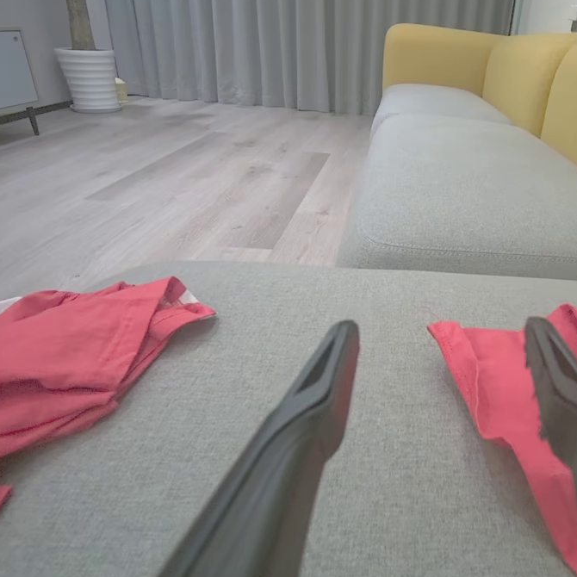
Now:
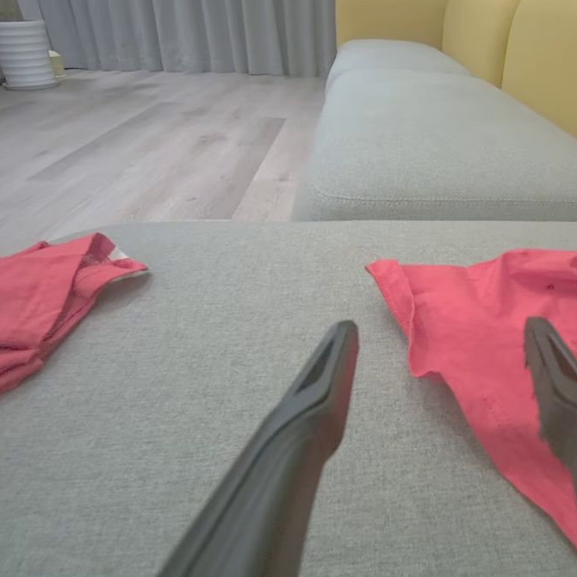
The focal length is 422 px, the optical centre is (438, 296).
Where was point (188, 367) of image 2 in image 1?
[254, 420]
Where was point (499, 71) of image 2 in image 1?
[539, 121]
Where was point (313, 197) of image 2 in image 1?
[362, 242]
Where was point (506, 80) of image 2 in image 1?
[546, 130]
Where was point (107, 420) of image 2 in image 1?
[178, 470]
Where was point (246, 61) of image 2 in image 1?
[296, 97]
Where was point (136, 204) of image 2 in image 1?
[185, 229]
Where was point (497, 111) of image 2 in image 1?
[539, 163]
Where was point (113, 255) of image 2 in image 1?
[184, 298]
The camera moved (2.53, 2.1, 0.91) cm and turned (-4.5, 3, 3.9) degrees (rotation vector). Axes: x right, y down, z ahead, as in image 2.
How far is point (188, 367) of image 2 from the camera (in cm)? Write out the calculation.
Same point in image 1: (254, 420)
Lens distortion: small
With the camera's turn undone = (254, 420) rotated by (4.5, -3, -3.9) degrees = (239, 400)
Disparity in x = 239 − 188 = 51 px
Pixels from centre = 239 − 438 = -199 px
Depth = (focal length × move right − pixels from centre × move ahead) / disparity = (422 × 2.53 − (-199) × 0.91) / 51 = (1067.66 − (-181.09)) / 51 = 1248.75 / 51 = 24.5 cm
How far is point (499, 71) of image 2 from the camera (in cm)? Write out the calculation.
Same point in image 1: (539, 121)
Lens distortion: small
With the camera's turn undone = (539, 121) rotated by (4.5, -3, -3.9) degrees = (506, 77)
Disparity in x = 506 − 499 = 7 px, too small to triangulate
Depth ≈ 154.4 cm
